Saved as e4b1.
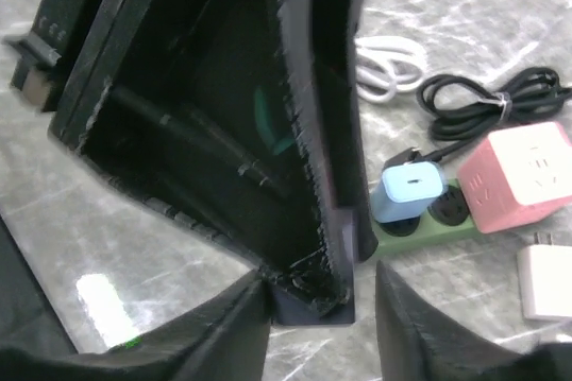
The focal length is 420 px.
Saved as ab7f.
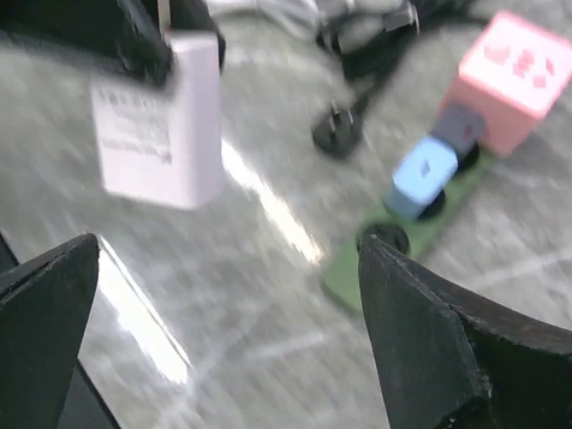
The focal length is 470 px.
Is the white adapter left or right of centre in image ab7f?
left
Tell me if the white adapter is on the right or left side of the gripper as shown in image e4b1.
right
